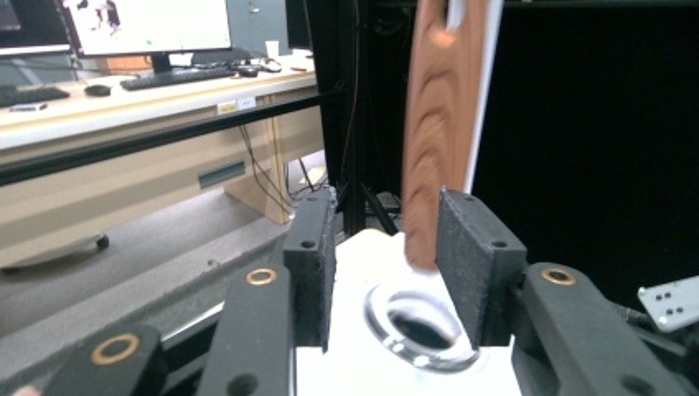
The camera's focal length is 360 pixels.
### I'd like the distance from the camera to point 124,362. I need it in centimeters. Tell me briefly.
The camera sees point 124,362 at a depth of 5.1 cm.

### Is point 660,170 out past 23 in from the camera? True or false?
True

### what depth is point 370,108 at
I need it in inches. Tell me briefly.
Point 370,108 appears at a camera distance of 58.4 in.

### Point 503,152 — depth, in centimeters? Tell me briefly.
From where the picture was taken, point 503,152 is about 118.1 cm away.

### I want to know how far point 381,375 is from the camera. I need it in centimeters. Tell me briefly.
The distance from the camera to point 381,375 is 42.8 cm.

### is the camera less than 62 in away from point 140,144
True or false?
True

